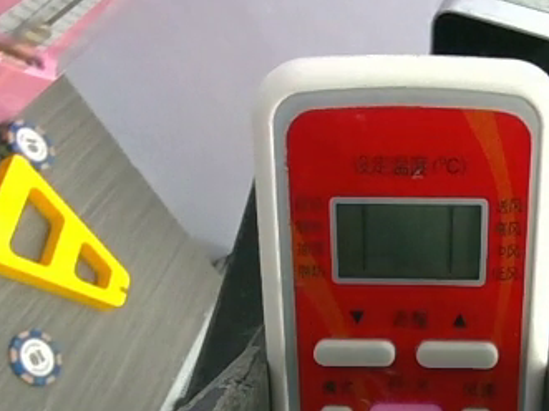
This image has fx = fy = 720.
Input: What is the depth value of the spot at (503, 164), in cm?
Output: 12.4
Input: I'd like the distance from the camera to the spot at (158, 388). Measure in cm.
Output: 63.0
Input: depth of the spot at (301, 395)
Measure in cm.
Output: 13.9
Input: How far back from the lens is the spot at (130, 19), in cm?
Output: 70.6
